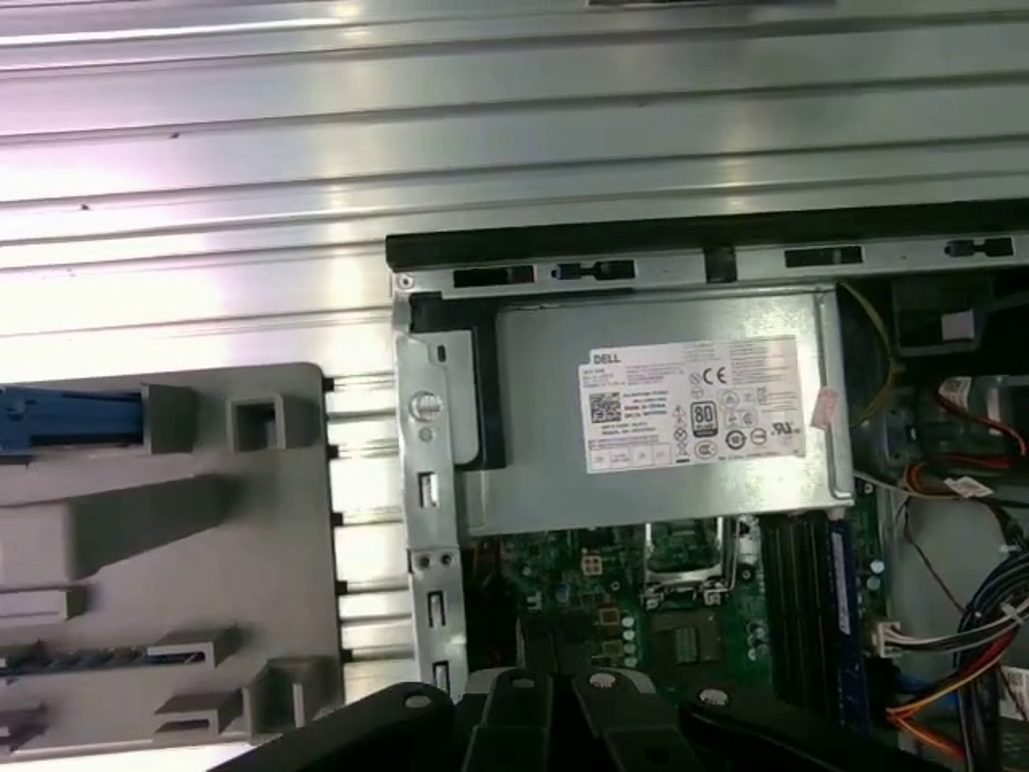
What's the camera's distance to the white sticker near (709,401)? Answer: 221 millimeters
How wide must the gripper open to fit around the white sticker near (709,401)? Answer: 42 millimeters
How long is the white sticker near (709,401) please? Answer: 76 millimeters
